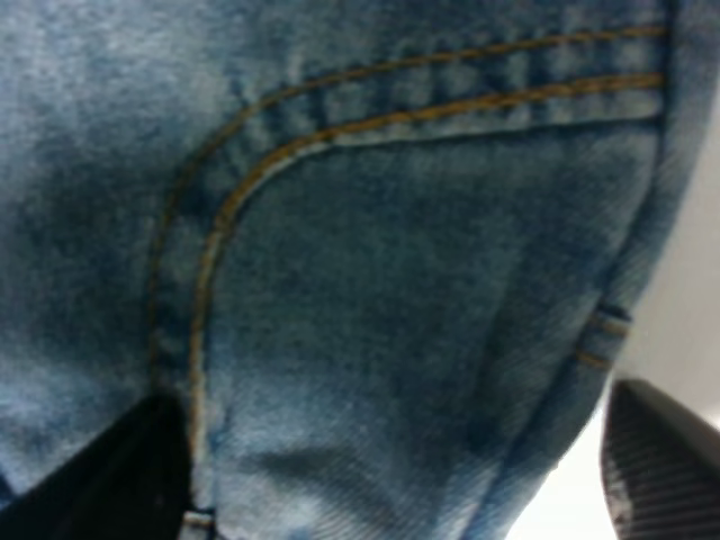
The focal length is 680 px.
Operator: Estimate the distance from the camera to the surface at (522,33). Give it in inches. Roughly is fine.
Robot: 4 inches, roughly.
Operator: Estimate the distance from the camera to the surface at (318,384). Give it in inches. Roughly is fine.
Robot: 4 inches, roughly.
Operator: Estimate the distance from the camera to the surface at (245,284). Give it in inches. Roughly is fine.
Robot: 4 inches, roughly.
Operator: Estimate the distance from the camera to the surface at (388,235). Give it in inches. Roughly is fine.
Robot: 4 inches, roughly.
